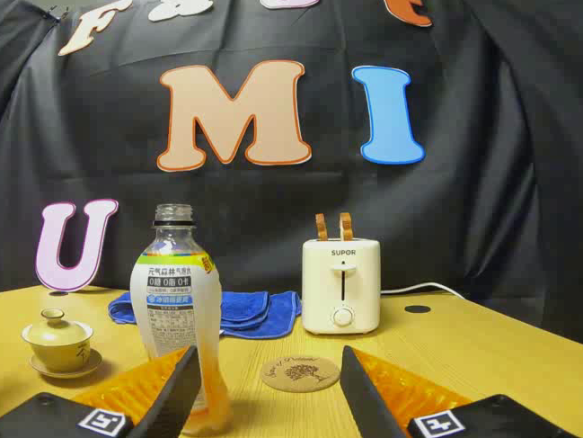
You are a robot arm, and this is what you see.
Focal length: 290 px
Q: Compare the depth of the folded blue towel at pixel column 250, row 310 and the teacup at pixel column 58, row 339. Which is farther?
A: The folded blue towel
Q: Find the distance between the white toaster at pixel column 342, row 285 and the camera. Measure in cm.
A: Approx. 42.8 cm
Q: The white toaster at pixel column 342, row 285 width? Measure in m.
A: Approx. 0.126 m
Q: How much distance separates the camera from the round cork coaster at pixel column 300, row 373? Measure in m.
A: Approx. 0.312 m
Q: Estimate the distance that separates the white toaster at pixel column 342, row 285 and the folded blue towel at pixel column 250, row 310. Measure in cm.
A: Approx. 20.1 cm
